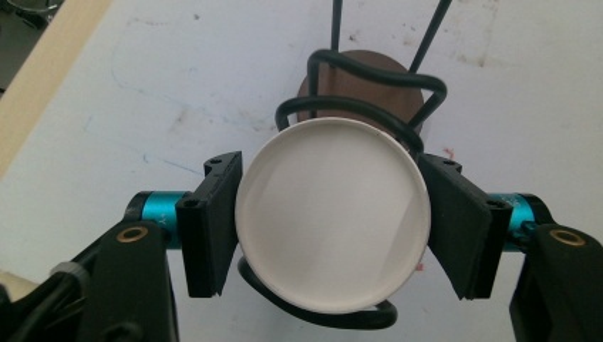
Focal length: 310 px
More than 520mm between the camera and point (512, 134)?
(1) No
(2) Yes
1
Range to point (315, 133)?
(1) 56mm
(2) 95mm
2
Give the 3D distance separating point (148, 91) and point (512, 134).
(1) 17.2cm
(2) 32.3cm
2
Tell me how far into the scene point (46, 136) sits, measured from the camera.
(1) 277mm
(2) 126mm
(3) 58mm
1
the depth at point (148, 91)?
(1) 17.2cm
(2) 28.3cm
2
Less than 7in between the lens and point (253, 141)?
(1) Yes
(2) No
2
